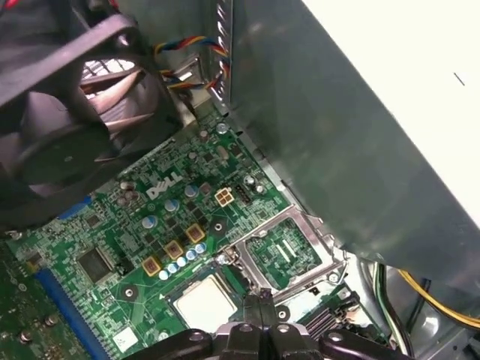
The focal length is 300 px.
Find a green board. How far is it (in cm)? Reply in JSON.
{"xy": [207, 157], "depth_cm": 21.3}
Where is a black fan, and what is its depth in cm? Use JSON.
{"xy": [65, 142], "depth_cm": 10.3}
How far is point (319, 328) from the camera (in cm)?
20.0
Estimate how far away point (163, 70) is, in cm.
15.9
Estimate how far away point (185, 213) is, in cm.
20.9
